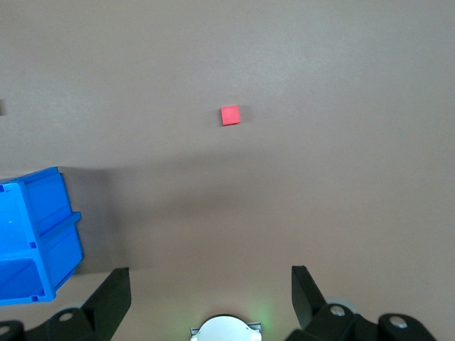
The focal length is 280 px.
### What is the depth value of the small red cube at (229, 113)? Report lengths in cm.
About 55.9cm from the camera.

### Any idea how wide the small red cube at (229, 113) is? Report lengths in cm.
roughly 3.5cm

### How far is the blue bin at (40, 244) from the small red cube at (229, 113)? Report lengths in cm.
Roughly 44.6cm.

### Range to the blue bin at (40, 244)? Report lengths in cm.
It's roughly 51.9cm from the lens.

